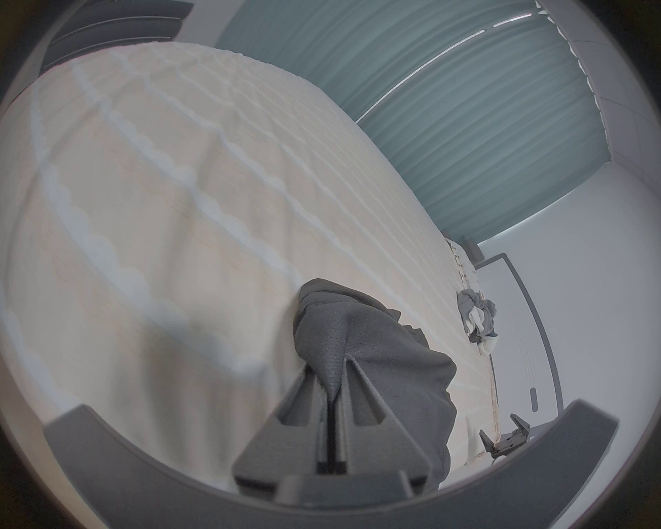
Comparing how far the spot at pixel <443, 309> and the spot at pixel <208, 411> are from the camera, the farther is the spot at pixel <443, 309>.
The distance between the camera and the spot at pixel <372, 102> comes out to 107.1 cm.
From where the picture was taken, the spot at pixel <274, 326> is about 11.4 cm away.
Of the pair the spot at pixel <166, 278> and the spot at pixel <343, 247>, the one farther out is the spot at pixel <343, 247>.
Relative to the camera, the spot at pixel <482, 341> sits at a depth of 70.7 cm.
